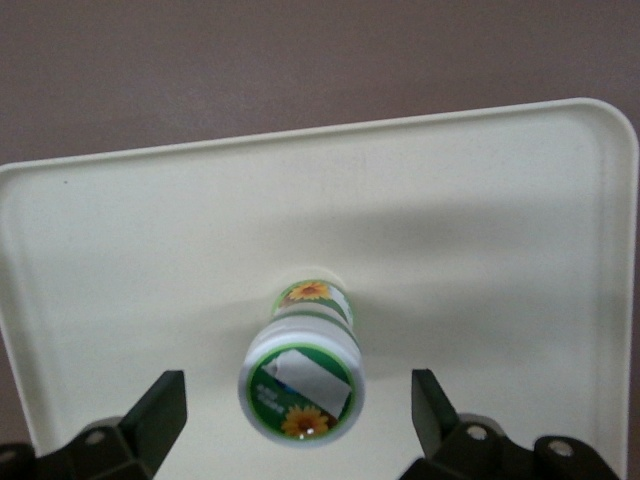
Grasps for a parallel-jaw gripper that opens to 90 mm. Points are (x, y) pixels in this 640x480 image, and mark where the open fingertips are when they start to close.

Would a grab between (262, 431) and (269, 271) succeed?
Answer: Yes

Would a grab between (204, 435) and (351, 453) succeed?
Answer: No

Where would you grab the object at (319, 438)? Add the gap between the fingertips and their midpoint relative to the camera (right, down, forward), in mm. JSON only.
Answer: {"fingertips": [[229, 345], [383, 372]], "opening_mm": 75, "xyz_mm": [-9, 57, 183]}

